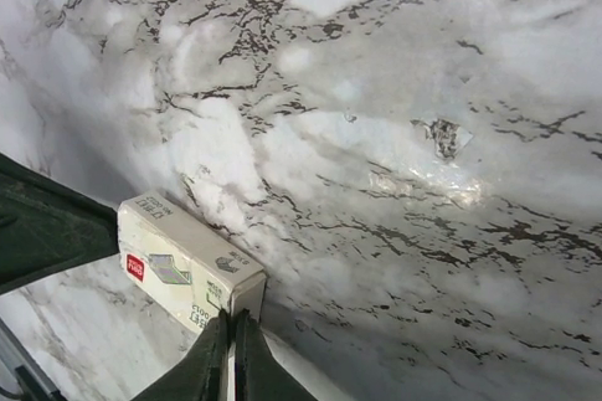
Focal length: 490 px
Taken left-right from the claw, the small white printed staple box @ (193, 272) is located 1.3 centimetres to the left.
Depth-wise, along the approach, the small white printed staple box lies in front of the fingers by 1.3 centimetres.
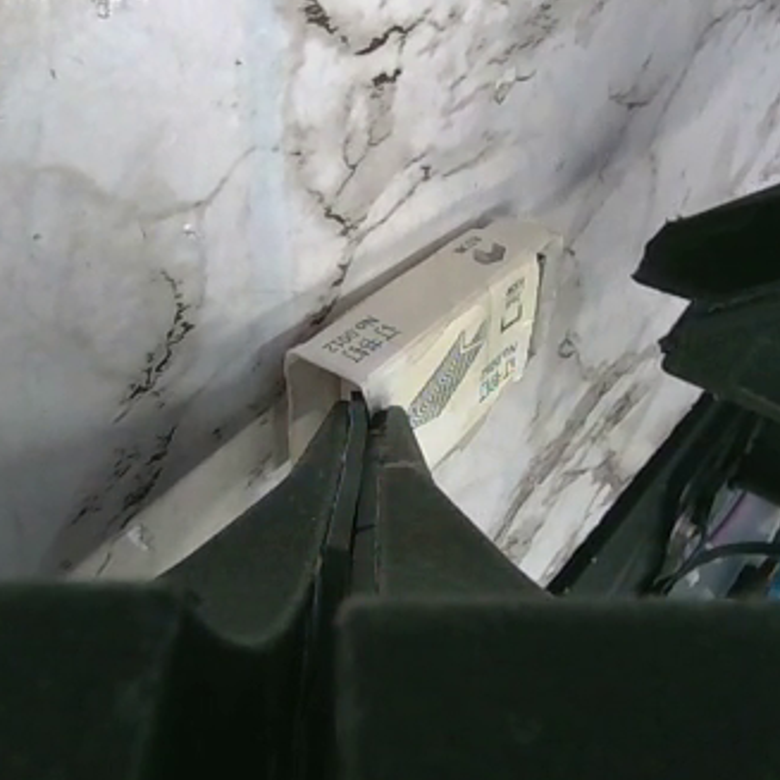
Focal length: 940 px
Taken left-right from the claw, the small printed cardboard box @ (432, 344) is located 1.0 centimetres to the right.
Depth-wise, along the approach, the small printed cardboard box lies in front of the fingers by 1.3 centimetres.
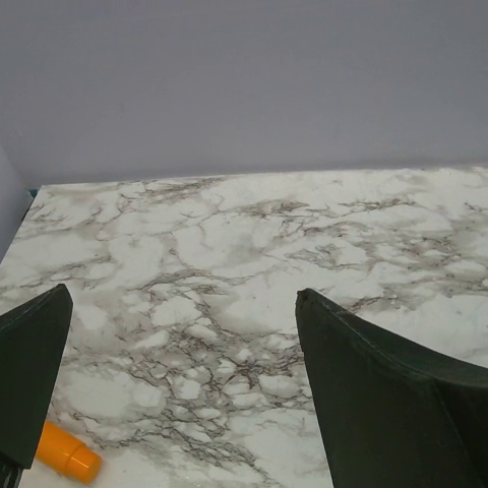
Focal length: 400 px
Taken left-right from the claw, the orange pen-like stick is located 11.8 centimetres to the left.
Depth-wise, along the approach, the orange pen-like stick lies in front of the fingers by 0.7 centimetres.
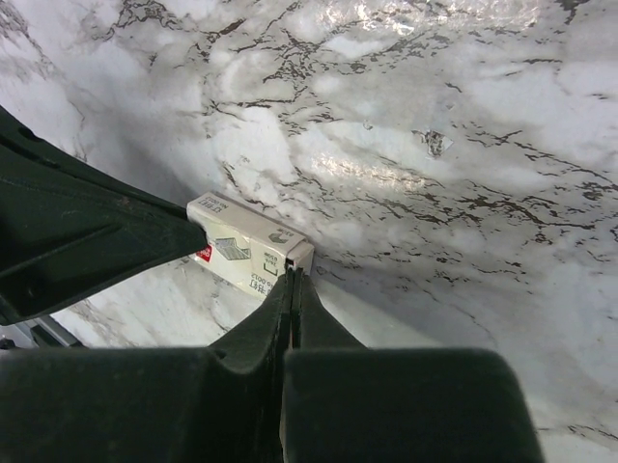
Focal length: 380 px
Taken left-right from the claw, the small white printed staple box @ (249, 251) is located 1.9 centimetres to the left.
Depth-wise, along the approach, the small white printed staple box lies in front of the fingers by 1.5 centimetres.
